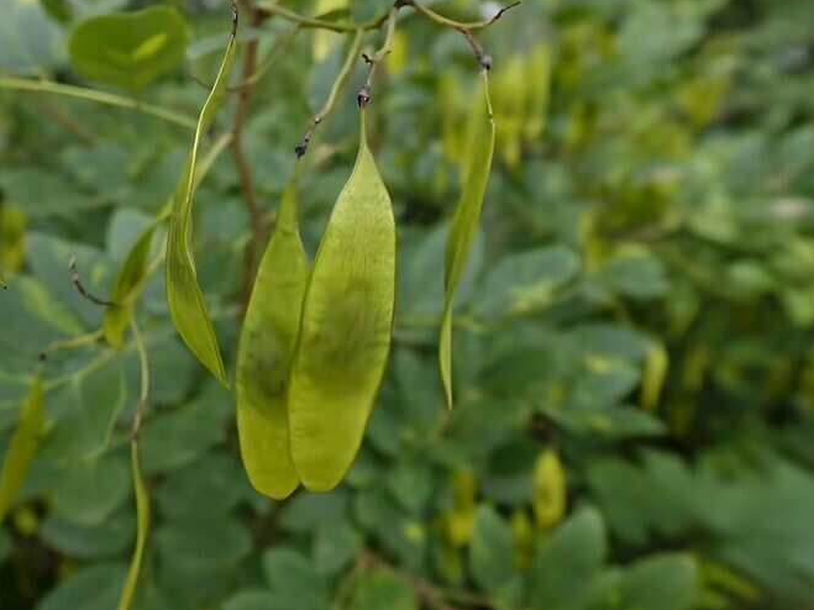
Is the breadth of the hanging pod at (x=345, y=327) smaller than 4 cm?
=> Yep
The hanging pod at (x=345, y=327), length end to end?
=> 7.0 cm
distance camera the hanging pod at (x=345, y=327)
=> 18.7 cm
